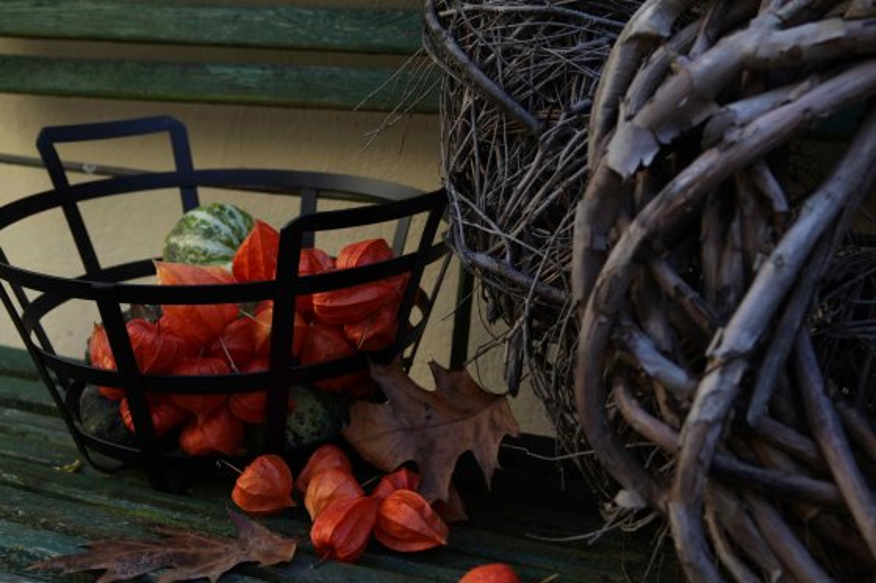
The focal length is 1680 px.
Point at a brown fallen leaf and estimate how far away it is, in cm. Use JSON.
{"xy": [177, 554], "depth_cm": 95.8}
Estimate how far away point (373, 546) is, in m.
1.01
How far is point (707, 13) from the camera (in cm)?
80.6
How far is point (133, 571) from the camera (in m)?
0.93
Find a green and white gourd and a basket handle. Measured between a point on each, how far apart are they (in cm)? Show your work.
Green and white gourd: at (208, 235), depth ≈ 112.7 cm
Basket handle: at (110, 133), depth ≈ 122.4 cm
Offset in the image plane ≈ 12.1 cm
Depth offset = 122.4 - 112.7 = 9.7 cm
Distance = √(offset in the image plane² + depth offset²) = √(12.1² + 9.7²) = 15.5 cm
